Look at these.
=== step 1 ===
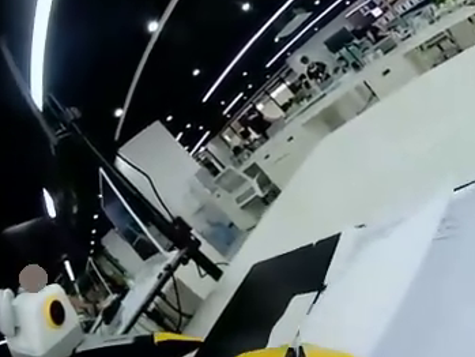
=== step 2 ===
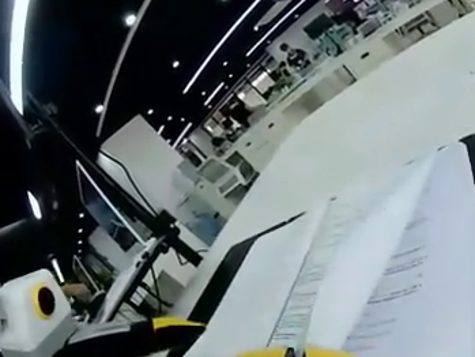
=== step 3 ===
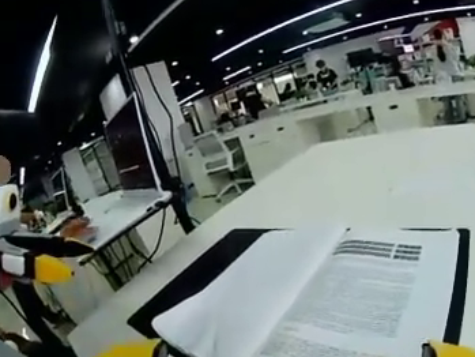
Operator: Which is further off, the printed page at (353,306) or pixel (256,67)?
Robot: pixel (256,67)
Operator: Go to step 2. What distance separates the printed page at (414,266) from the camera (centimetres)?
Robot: 16.5
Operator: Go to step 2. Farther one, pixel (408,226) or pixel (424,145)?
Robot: pixel (424,145)
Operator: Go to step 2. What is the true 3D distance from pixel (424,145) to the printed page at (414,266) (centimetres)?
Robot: 18.4
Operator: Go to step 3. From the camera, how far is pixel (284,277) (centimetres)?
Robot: 38.8
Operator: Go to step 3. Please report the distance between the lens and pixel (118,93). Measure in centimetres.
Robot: 458.0
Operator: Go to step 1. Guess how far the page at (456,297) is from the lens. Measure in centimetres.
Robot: 14.8
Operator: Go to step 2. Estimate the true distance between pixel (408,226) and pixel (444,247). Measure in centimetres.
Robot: 4.7
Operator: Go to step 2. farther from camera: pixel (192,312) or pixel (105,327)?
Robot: pixel (192,312)
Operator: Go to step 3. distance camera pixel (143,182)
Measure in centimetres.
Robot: 70.5
